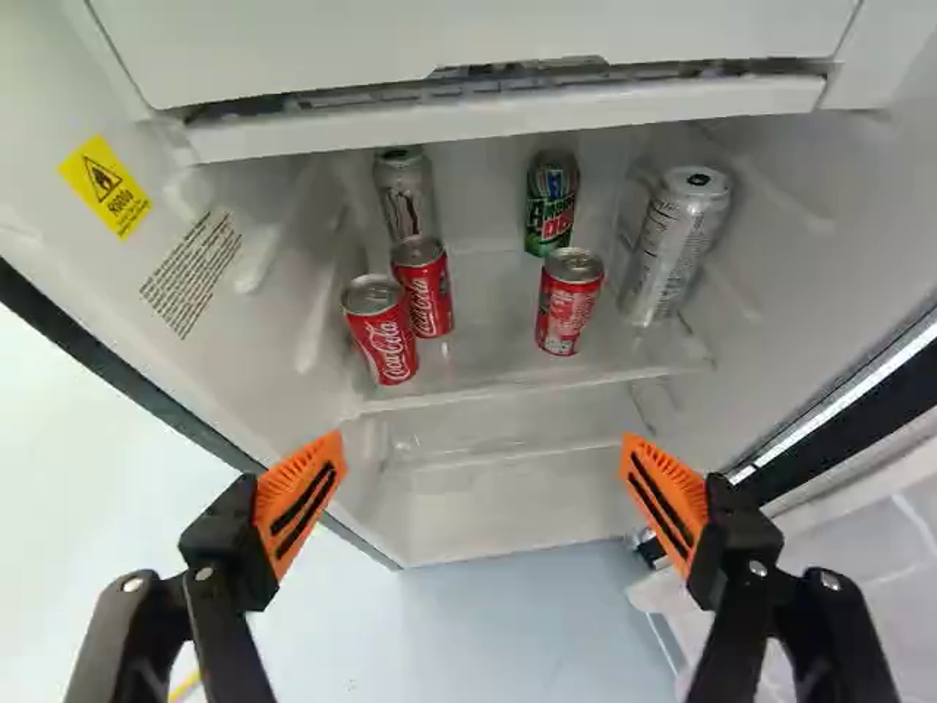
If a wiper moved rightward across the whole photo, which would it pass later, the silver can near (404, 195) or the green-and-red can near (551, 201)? the green-and-red can
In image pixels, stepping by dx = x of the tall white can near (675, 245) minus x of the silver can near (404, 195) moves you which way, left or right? right
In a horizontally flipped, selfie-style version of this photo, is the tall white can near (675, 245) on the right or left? left
